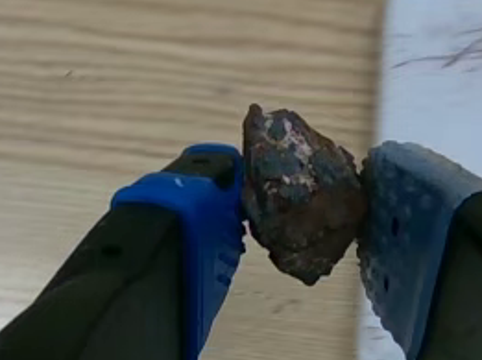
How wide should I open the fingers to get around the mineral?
2.2 cm

